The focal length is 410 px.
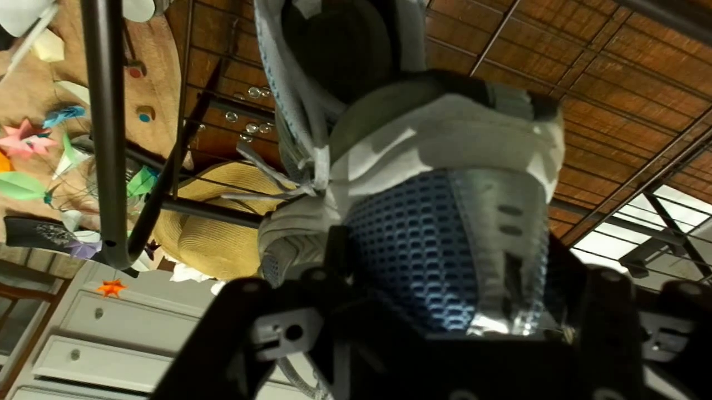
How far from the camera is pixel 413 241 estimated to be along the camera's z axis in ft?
0.403

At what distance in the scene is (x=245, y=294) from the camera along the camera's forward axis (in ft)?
0.356

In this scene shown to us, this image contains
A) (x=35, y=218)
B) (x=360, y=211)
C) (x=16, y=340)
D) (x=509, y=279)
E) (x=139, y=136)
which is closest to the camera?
(x=509, y=279)

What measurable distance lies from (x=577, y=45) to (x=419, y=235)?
2.016 feet

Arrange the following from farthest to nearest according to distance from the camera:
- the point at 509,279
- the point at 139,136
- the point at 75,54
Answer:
1. the point at 139,136
2. the point at 75,54
3. the point at 509,279

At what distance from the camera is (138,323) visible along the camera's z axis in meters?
1.699

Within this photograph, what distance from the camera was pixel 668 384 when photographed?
0.112 meters

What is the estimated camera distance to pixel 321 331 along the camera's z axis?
11.8cm

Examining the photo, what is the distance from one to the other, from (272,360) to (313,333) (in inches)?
0.54

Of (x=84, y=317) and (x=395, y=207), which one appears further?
(x=84, y=317)

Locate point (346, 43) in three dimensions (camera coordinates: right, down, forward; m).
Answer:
(-0.005, -0.073, 0.189)

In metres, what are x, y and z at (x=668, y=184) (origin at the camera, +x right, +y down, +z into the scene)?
(0.600, -0.033, 0.791)

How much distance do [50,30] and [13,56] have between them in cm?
5.6

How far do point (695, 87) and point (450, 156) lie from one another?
75.1cm

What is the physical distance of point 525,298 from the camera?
0.114 meters

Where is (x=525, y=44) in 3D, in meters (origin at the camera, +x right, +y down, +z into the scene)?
(0.245, -0.231, 0.598)

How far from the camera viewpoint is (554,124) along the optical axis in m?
0.128

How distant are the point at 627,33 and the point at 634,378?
677 mm

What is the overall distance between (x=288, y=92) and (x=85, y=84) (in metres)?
0.597

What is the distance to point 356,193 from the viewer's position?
13.9 centimetres

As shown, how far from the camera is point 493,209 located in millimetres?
119

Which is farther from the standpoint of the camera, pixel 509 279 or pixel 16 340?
pixel 16 340

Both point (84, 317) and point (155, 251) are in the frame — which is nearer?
point (155, 251)
